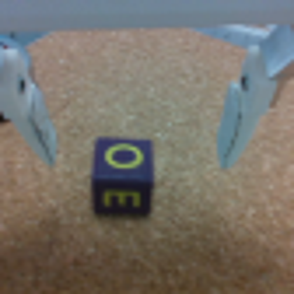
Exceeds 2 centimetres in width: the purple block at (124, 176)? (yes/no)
yes

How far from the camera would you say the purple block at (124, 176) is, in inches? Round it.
8

